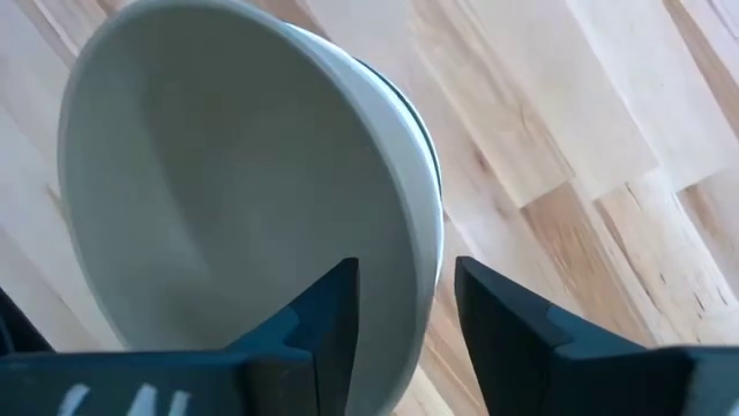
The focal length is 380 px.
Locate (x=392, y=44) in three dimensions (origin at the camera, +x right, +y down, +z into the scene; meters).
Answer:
(0.010, -0.112, 0.257)

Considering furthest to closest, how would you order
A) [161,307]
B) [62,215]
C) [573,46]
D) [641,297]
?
1. [62,215]
2. [641,297]
3. [573,46]
4. [161,307]

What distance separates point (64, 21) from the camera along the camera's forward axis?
29.3cm

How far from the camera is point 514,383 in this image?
0.235 ft

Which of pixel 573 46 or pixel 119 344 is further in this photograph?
pixel 119 344

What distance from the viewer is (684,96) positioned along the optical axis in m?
0.23

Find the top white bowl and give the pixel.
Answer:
(231,173)

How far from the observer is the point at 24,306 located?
37.3 cm

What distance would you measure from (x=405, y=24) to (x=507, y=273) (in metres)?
0.19

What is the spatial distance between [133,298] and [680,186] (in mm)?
324

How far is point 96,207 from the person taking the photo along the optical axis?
0.500 feet

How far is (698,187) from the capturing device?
0.25 m

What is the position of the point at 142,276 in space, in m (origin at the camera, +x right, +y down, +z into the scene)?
(-0.103, 0.030, 0.163)

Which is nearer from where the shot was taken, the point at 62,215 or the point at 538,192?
the point at 538,192

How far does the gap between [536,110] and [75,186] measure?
256 millimetres

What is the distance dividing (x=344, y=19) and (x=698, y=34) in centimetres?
22.1

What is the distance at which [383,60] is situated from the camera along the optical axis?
0.854ft

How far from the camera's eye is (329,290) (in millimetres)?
81
